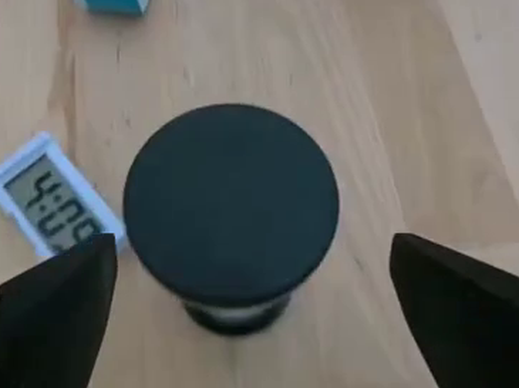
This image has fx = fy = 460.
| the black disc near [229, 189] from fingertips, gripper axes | 0.6 cm to the left, 1.3 cm up, 0.6 cm forward |
